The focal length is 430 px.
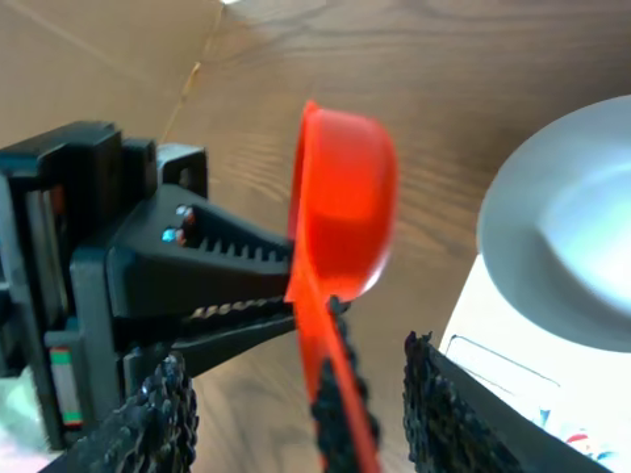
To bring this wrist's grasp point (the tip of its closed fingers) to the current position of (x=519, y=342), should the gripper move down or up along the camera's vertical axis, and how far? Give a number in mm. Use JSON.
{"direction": "down", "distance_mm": 29}

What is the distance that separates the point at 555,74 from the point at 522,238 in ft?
0.51

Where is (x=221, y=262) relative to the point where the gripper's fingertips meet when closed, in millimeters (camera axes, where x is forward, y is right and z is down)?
(31, -21, -27)

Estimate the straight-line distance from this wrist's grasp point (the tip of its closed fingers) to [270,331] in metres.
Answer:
0.05

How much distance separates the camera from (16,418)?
808 millimetres

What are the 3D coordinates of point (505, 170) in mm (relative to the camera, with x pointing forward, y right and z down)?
(234, 101, -35)

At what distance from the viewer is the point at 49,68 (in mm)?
689

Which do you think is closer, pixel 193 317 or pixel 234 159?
pixel 193 317

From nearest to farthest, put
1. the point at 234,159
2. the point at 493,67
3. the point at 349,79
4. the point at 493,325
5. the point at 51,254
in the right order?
the point at 51,254 → the point at 493,325 → the point at 493,67 → the point at 349,79 → the point at 234,159

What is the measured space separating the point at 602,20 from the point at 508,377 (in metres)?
0.26

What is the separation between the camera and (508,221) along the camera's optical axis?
242mm

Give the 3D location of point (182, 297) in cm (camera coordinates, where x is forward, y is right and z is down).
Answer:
(12.0, -3.8, 1.8)

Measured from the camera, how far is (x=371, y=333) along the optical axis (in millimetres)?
362

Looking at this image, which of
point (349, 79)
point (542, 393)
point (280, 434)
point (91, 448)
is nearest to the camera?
point (91, 448)

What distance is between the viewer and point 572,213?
24.7 centimetres

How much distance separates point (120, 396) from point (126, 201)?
63 millimetres

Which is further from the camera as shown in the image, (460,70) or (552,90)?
(460,70)

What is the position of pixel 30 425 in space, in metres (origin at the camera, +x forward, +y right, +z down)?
(0.827, -0.583, 0.387)

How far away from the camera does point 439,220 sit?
35.2cm

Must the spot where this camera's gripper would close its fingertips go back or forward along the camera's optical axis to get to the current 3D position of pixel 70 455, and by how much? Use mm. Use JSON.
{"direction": "back", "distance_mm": 37}

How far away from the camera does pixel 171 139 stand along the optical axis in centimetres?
81.5

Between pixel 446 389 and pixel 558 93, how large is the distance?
1.023 feet

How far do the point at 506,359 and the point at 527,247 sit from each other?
0.230ft

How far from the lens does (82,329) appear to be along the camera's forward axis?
114 mm

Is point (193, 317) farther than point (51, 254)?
Yes

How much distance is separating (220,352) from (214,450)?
37.8cm

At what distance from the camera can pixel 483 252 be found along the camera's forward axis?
229 millimetres
